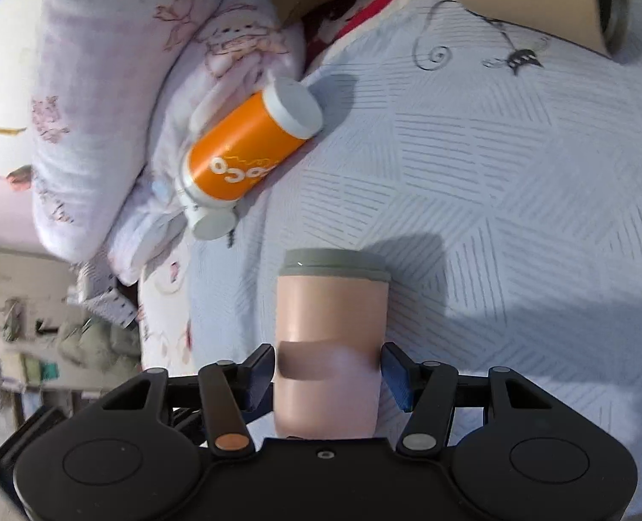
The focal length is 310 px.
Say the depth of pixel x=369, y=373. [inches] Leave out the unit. 4.9
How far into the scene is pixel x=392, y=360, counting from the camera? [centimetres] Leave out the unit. 11.4
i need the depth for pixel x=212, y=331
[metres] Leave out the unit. 0.367
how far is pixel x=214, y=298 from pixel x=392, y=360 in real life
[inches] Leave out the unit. 12.0
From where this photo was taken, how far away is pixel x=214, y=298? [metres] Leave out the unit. 0.373
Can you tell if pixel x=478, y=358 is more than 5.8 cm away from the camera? yes
